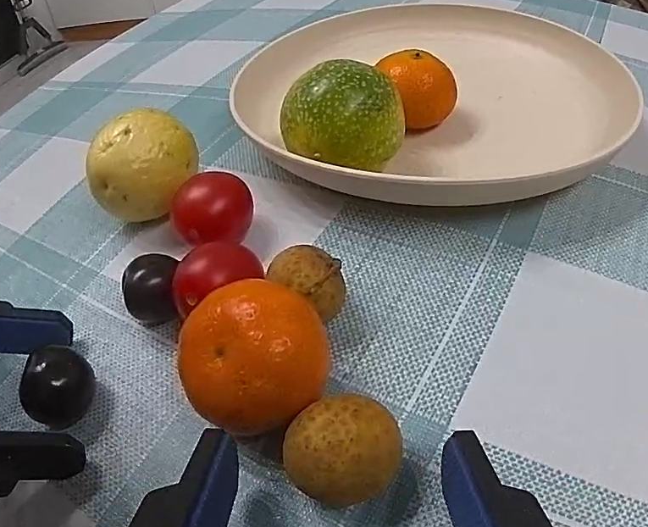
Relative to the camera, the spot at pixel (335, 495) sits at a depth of 0.111 m.
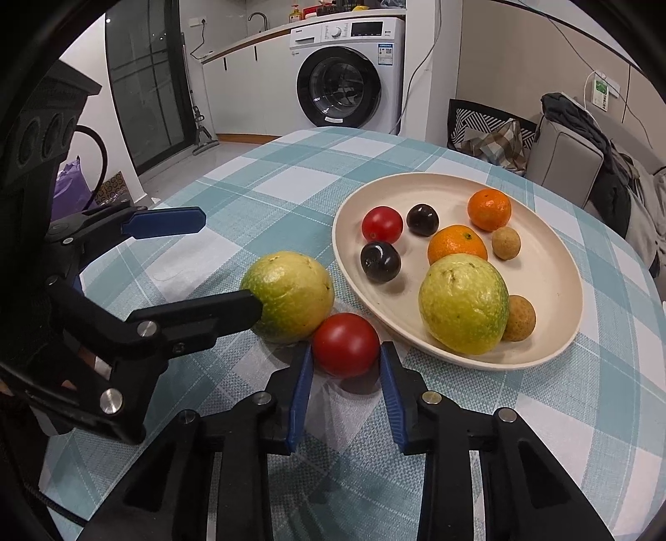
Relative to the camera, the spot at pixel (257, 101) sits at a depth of 1.368 m.
